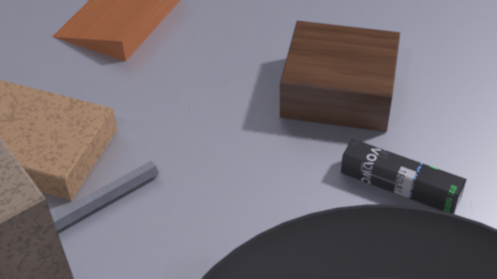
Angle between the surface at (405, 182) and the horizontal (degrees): 89
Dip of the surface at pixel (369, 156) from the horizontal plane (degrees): 0
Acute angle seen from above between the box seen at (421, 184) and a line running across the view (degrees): 28
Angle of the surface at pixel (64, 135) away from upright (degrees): 90
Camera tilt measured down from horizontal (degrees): 47
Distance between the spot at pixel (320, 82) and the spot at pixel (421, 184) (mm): 81
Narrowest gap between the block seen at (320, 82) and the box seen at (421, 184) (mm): 22
